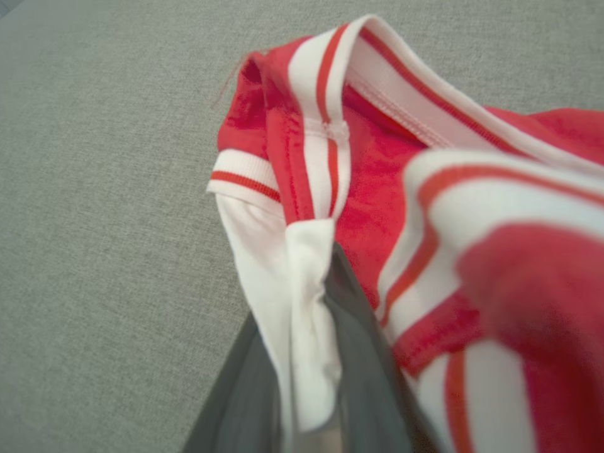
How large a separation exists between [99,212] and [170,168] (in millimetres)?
51

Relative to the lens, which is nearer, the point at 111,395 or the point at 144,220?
the point at 111,395

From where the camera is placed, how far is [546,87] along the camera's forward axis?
0.144 meters

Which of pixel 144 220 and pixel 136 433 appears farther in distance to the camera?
pixel 144 220

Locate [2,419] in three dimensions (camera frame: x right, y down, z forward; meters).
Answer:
(-0.157, 0.101, 0.151)

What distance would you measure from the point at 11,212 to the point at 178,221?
0.460ft

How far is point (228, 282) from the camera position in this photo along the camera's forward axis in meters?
0.139

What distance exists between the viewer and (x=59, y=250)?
17.9 centimetres

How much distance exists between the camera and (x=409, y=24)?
182 mm

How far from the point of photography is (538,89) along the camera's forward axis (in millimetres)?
144

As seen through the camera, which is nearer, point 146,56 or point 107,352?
point 107,352

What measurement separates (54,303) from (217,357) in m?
0.114

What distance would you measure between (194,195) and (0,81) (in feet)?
0.992

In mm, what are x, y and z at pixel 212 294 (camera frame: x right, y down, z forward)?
(-40, 31, 139)

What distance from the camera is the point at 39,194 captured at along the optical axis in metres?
0.203

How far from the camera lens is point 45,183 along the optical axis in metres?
0.205

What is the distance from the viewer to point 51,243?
0.598ft

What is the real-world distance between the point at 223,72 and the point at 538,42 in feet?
0.597

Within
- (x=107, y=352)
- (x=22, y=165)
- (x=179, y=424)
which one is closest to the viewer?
(x=179, y=424)

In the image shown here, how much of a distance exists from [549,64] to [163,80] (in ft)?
0.765

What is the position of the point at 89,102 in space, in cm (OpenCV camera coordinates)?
(-16.4, -9.5, 23.2)

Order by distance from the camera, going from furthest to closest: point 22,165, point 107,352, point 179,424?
1. point 22,165
2. point 107,352
3. point 179,424

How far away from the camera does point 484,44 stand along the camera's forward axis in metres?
0.163
